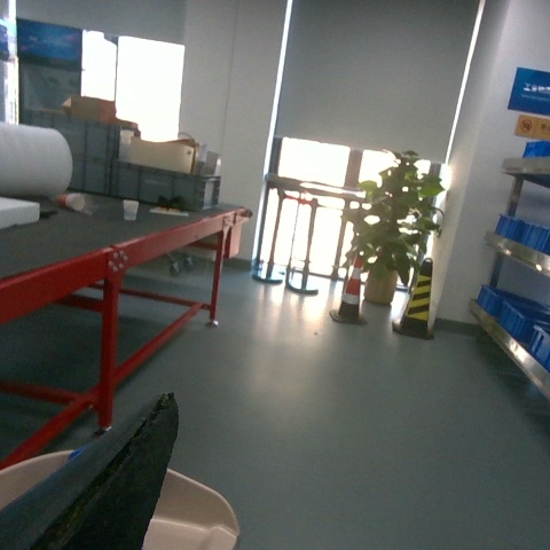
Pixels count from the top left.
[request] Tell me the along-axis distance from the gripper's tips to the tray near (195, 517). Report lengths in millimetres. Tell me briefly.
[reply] 152 millimetres along the approach axis.
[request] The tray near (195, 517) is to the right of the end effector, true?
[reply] Nope
